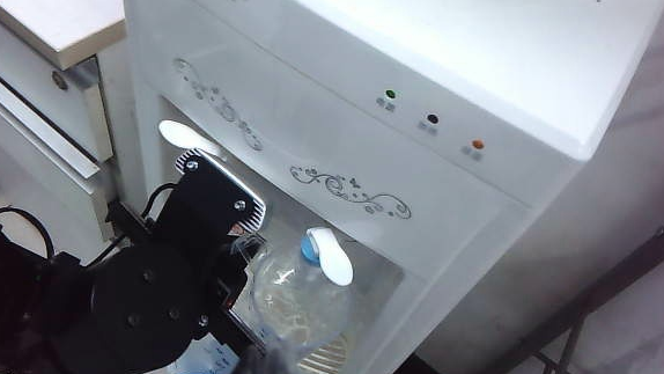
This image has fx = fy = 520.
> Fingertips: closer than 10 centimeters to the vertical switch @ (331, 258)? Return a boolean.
false
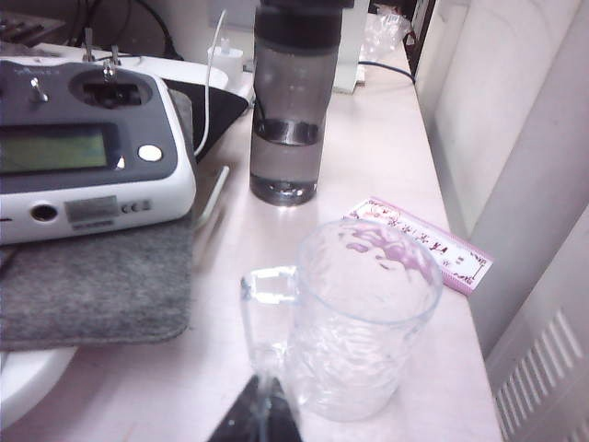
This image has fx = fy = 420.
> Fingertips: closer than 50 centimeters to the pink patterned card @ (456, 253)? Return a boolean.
true
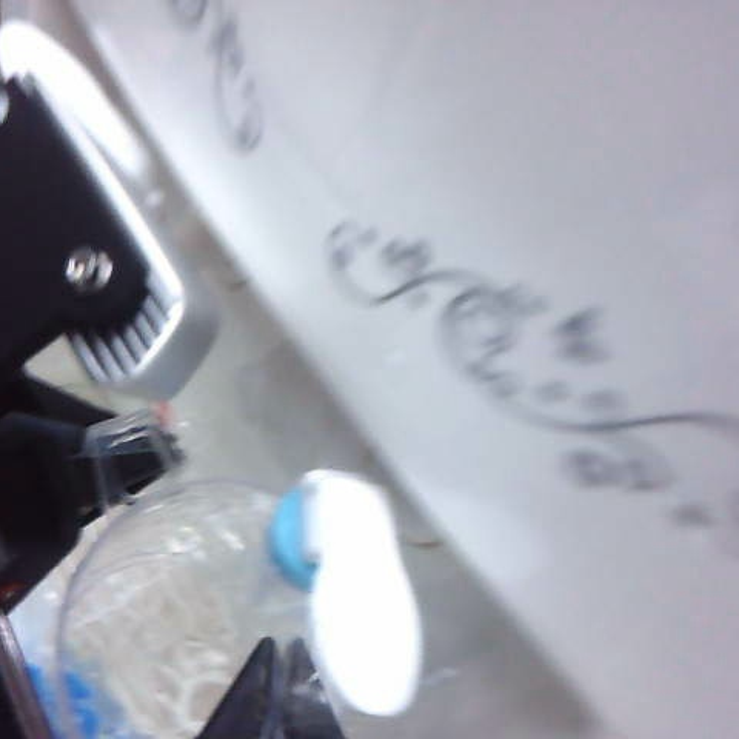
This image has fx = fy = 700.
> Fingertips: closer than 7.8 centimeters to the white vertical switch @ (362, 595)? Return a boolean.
true
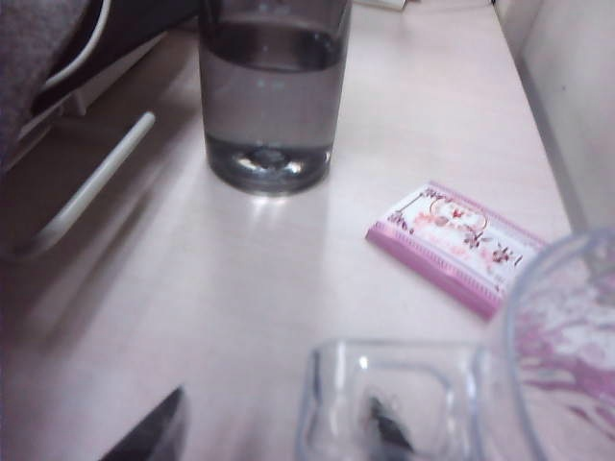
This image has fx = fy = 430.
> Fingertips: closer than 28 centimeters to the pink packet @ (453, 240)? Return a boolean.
true
